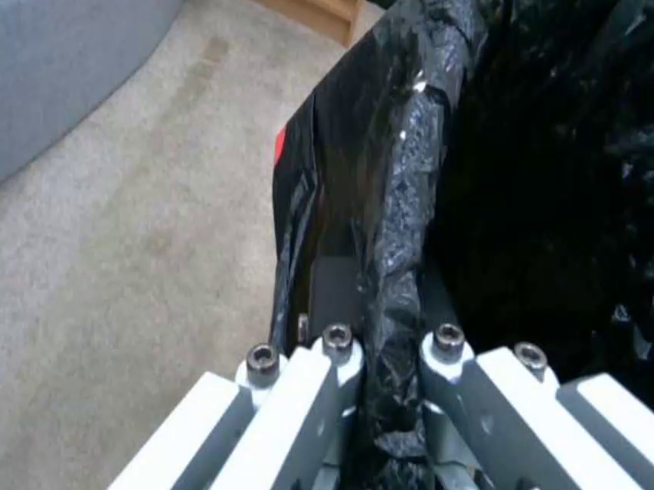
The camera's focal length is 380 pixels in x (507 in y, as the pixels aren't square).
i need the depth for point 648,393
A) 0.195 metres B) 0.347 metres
A
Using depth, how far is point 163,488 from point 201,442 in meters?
0.009 metres
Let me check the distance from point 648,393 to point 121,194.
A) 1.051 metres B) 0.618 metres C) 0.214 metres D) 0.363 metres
B
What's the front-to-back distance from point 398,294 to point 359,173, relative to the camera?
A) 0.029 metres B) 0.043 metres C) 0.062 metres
A
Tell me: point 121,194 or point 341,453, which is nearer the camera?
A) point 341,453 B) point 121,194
A
